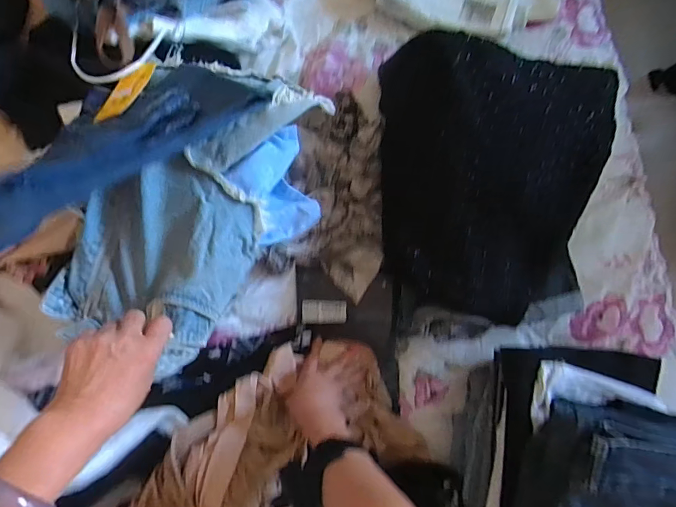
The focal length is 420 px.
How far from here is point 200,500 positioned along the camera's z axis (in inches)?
20.45

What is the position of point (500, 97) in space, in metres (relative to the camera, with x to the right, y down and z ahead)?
(0.209, -0.202, 0.551)

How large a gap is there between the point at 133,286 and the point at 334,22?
0.553 m

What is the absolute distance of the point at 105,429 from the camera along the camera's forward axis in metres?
0.352

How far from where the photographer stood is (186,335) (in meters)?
0.435

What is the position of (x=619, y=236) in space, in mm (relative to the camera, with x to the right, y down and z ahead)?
(461, -28, 709)

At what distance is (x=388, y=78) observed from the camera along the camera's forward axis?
633 millimetres

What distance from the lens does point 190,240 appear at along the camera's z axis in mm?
467

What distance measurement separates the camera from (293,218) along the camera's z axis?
1.763ft

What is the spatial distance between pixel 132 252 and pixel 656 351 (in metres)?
0.814

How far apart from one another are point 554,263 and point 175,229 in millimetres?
528

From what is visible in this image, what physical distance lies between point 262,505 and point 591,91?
69.0 centimetres

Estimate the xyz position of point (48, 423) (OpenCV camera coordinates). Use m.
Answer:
(-0.237, 0.139, 0.331)

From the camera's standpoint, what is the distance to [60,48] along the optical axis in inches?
22.88

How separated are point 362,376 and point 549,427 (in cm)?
26.7

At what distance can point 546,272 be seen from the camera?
2.010ft

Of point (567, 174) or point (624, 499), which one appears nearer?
point (624, 499)

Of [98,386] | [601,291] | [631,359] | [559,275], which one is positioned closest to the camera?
[98,386]

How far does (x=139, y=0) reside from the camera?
54.8 cm

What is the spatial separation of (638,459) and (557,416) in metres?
0.078

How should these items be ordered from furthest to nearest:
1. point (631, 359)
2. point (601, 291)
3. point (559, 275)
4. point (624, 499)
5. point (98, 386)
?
point (601, 291) → point (559, 275) → point (631, 359) → point (624, 499) → point (98, 386)

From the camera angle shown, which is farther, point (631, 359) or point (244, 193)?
point (631, 359)
